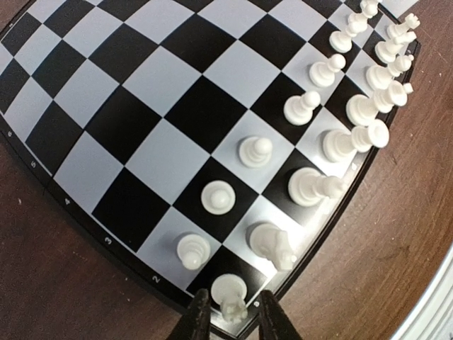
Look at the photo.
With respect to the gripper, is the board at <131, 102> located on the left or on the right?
Left, I think.
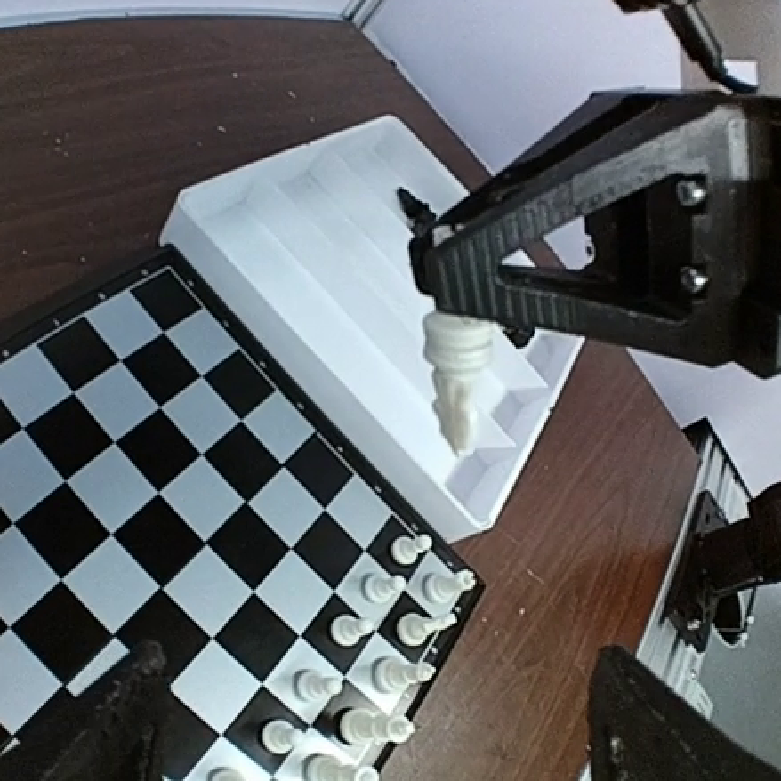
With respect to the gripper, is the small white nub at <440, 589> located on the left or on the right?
Right, I think.
